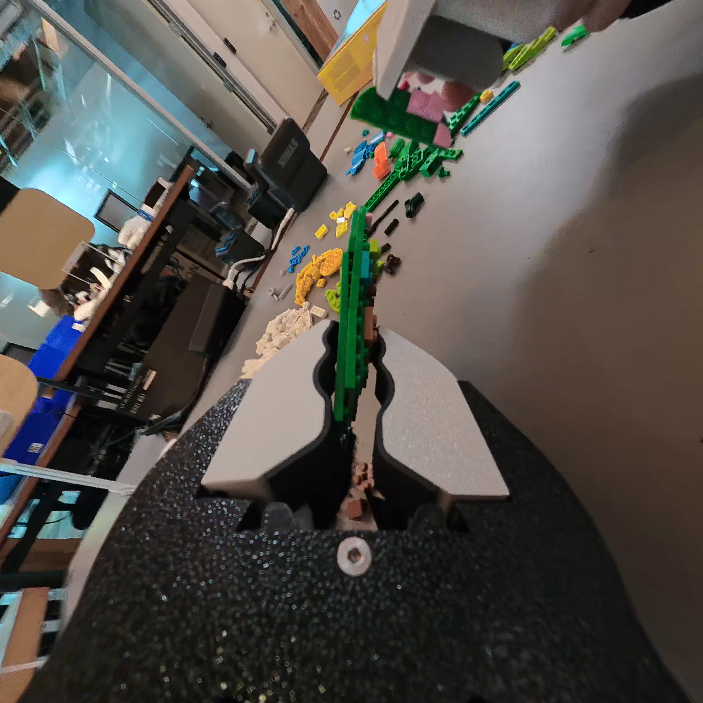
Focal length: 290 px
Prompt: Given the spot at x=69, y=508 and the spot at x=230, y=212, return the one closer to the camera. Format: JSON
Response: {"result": "spot at x=230, y=212"}

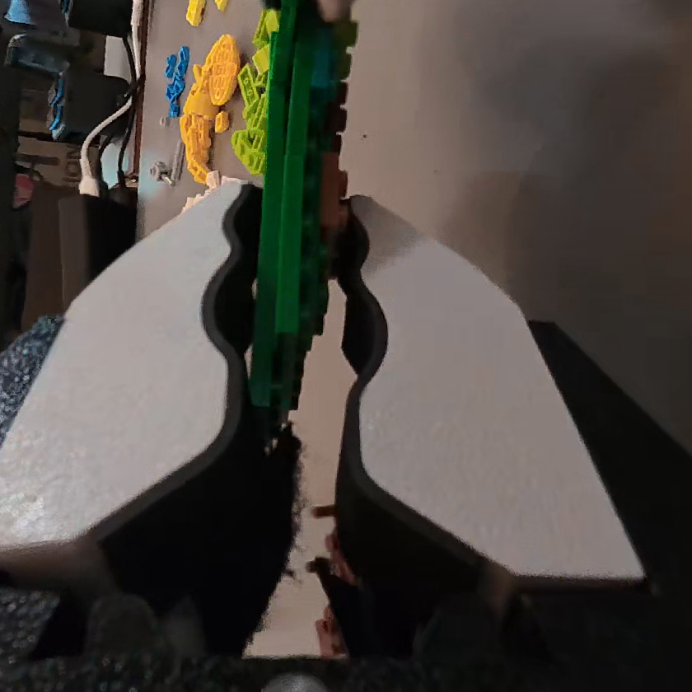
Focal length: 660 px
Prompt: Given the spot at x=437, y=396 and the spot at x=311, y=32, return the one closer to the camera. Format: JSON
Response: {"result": "spot at x=437, y=396"}

